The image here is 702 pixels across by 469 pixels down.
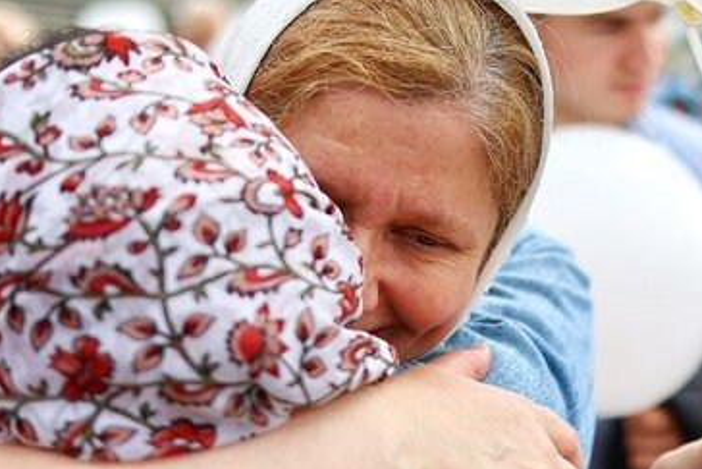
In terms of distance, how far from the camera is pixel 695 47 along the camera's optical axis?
1668 millimetres

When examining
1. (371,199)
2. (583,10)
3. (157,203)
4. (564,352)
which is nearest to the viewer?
(157,203)

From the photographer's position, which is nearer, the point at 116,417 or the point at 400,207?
the point at 116,417

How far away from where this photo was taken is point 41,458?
36.4 inches

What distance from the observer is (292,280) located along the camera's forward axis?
0.91 meters

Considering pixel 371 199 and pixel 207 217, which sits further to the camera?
pixel 371 199

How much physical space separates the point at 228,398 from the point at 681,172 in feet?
5.47

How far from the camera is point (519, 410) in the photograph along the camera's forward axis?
3.80ft

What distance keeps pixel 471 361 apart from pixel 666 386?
1.13 m

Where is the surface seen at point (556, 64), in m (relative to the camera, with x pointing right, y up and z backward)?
(0.37, 0.30, -2.57)

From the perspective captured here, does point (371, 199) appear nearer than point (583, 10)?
Yes

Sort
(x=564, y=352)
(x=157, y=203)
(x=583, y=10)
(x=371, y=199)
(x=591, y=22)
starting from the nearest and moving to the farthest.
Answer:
(x=157, y=203)
(x=371, y=199)
(x=564, y=352)
(x=583, y=10)
(x=591, y=22)

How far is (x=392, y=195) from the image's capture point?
45.6 inches

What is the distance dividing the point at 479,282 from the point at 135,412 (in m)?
0.46

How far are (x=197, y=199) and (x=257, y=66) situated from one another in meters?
0.31

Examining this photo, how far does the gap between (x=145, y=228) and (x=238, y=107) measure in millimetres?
122

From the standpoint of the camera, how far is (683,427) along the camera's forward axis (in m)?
2.52

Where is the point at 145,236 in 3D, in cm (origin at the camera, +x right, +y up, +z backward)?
(-12, 0, -88)

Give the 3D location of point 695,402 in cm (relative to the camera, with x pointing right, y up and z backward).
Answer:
(61, -30, -255)

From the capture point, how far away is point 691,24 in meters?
1.66

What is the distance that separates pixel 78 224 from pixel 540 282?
2.53ft

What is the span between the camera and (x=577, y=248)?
222 centimetres

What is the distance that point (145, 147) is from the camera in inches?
35.2
